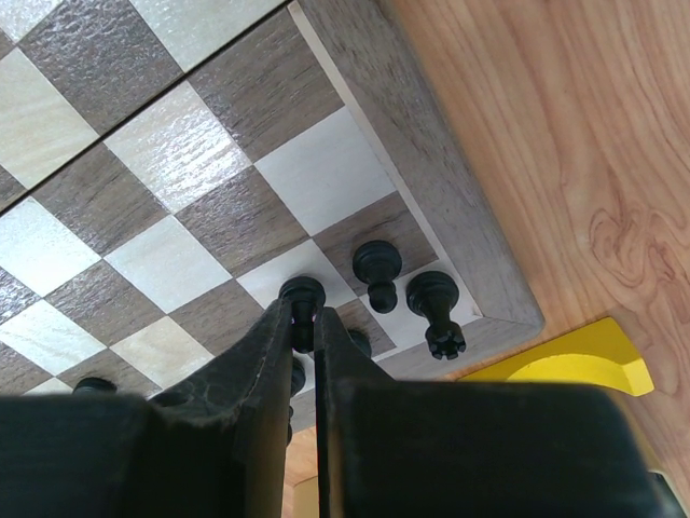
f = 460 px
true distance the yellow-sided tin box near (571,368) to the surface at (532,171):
3.8 inches
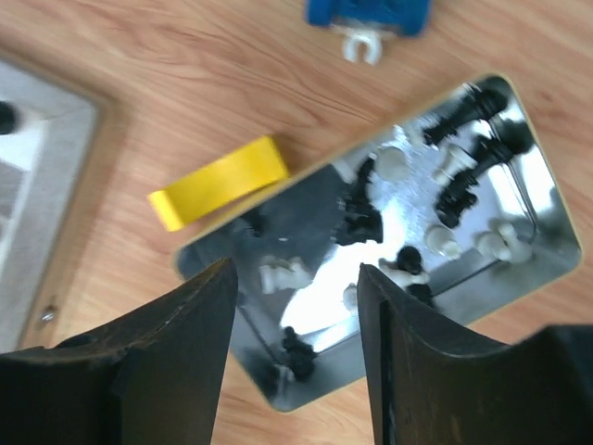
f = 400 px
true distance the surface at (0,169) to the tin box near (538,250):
11.9 inches
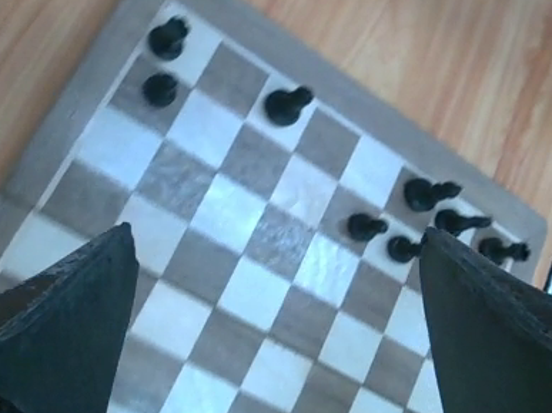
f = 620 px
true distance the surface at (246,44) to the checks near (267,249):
4.2 inches
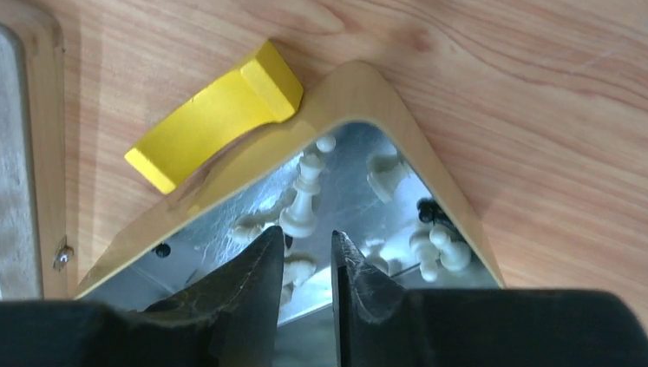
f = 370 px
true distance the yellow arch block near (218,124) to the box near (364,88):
2.7 inches
